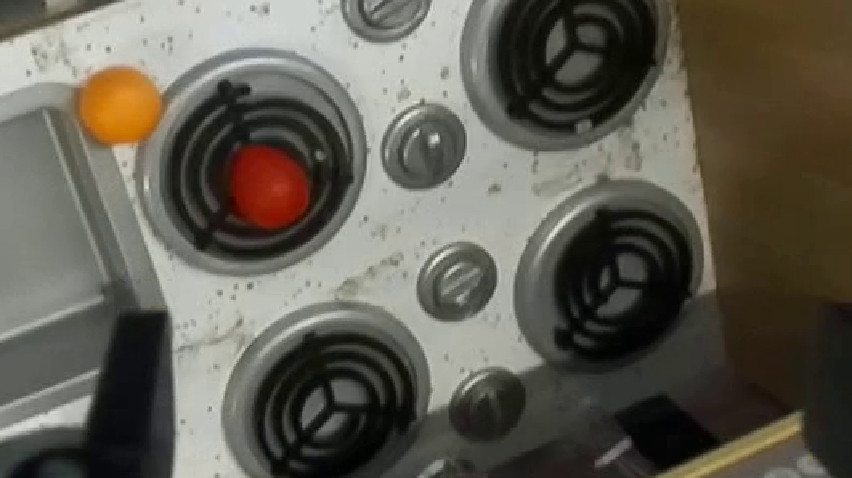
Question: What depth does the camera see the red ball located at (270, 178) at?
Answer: It's 63 cm away.

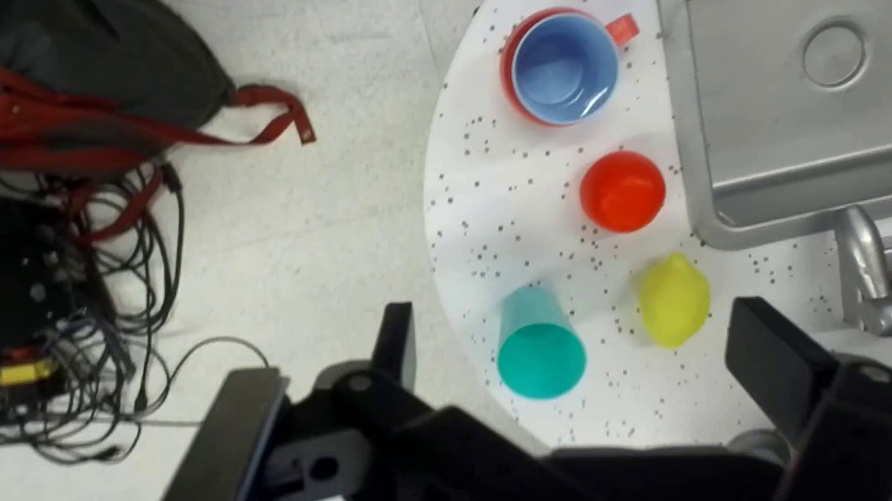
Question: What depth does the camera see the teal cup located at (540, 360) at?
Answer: It's 30 cm away.

